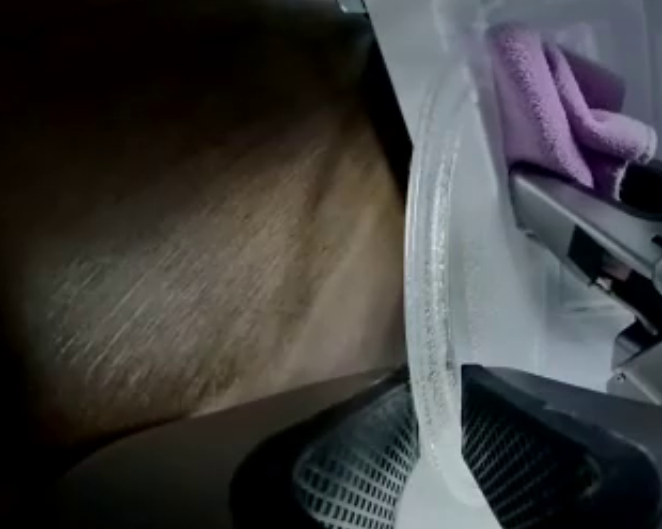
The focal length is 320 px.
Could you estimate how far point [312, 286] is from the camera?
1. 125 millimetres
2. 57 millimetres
1
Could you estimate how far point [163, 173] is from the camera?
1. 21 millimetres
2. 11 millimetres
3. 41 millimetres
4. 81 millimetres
4
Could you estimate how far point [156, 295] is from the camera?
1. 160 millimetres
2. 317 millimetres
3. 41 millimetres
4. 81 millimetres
4
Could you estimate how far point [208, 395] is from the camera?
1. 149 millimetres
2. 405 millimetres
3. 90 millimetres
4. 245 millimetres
3
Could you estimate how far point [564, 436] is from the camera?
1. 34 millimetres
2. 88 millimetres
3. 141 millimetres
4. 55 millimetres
4
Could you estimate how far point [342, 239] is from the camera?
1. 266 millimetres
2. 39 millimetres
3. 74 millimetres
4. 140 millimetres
4
